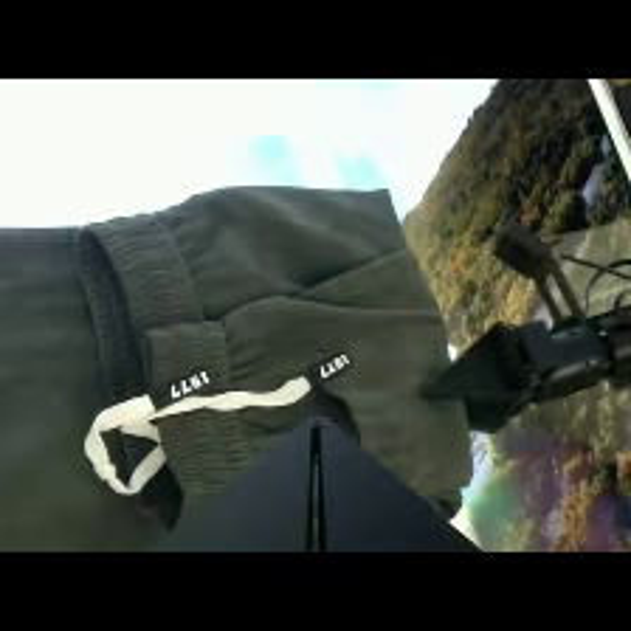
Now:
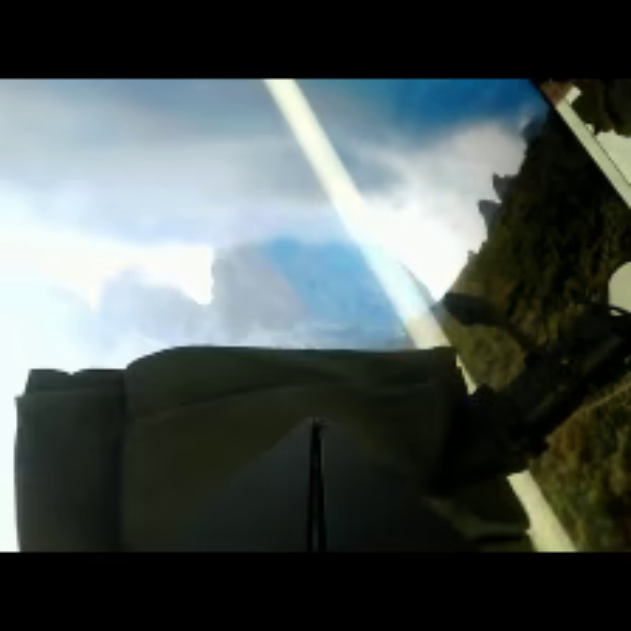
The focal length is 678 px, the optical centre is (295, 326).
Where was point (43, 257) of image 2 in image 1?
out of view
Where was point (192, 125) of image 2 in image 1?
out of view
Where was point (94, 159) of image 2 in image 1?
out of view
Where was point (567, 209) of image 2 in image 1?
[560, 155]
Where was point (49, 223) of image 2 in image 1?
out of view
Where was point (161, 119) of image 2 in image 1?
out of view
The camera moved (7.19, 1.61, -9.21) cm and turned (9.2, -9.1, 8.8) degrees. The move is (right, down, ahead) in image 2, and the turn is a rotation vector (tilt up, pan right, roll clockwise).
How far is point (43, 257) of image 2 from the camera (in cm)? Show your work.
Same point in image 1: out of view, so can't triangulate
Depth ≈ 61.9 cm
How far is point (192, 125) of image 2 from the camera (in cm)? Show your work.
Same point in image 1: out of view, so can't triangulate
Depth ≈ 76.1 cm
